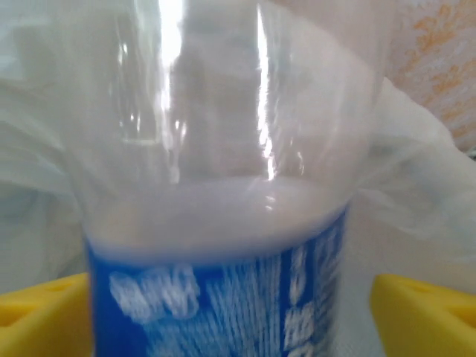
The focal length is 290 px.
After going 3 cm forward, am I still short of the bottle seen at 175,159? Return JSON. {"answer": true}
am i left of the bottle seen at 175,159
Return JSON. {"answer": false}
